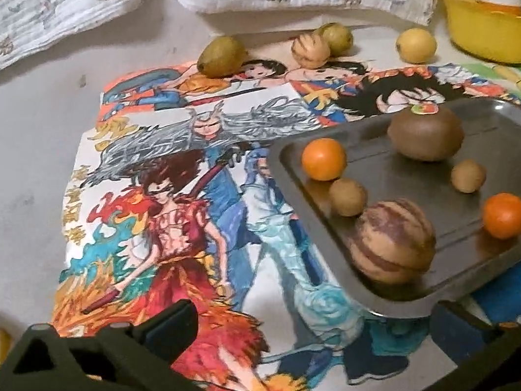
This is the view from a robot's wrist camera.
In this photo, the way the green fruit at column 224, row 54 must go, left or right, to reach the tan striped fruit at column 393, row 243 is right.
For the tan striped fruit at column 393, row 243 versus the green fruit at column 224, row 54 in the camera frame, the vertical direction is down.
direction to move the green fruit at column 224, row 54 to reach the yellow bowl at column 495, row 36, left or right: right
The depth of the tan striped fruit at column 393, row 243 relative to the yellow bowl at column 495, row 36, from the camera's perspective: closer.
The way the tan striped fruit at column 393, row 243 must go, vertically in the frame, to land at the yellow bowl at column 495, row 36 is up.
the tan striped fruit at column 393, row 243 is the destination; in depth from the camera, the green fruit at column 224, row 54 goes closer
